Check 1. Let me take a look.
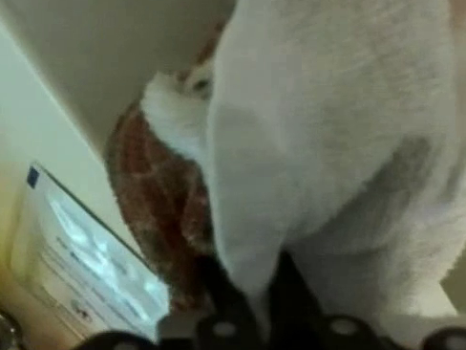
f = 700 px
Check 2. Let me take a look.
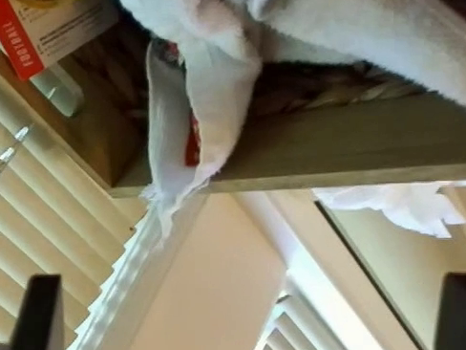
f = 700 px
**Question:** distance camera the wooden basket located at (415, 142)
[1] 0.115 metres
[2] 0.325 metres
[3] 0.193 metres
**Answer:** 2

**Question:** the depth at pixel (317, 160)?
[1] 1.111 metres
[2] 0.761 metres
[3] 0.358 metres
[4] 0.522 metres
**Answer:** 3

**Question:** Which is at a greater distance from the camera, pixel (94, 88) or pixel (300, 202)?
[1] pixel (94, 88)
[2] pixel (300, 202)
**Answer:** 2

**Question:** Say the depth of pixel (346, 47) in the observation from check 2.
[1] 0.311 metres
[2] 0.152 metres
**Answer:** 1

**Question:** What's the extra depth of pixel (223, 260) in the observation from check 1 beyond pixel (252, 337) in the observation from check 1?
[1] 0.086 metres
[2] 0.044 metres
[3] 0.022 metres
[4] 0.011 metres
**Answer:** 3

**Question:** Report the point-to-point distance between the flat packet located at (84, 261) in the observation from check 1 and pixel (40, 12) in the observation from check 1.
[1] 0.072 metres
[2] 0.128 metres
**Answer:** 1

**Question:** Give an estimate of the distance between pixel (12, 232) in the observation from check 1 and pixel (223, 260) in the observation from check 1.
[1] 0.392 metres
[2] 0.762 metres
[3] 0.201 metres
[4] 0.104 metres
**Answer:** 4

